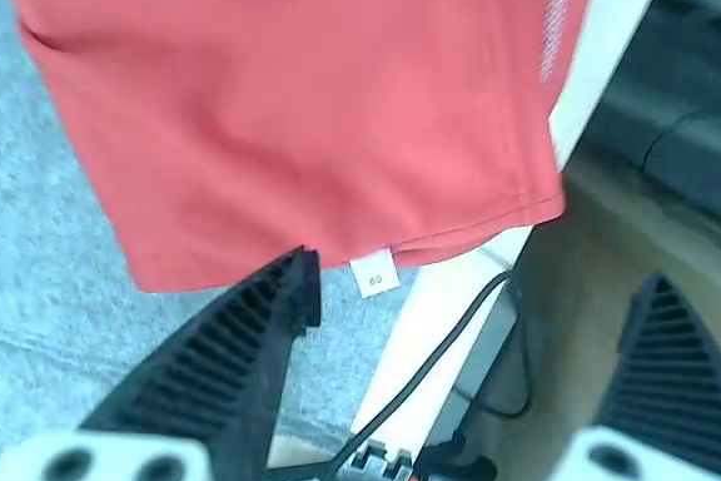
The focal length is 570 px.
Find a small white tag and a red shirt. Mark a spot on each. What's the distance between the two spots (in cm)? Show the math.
Small white tag: at (373, 271), depth: about 23.6 cm
Red shirt: at (299, 55), depth: about 21.0 cm
Gap in the image plane: about 8.8 cm
Depth gap = 23.6 - 21.0 = 2.6 cm
Total distance = sqrt(gap in the image plane^2 + depth gap^2) = sqrt(8.8^2 + 2.6^2) = 9.2 cm
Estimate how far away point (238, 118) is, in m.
0.215
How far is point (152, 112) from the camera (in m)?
0.208
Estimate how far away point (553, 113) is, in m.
0.232
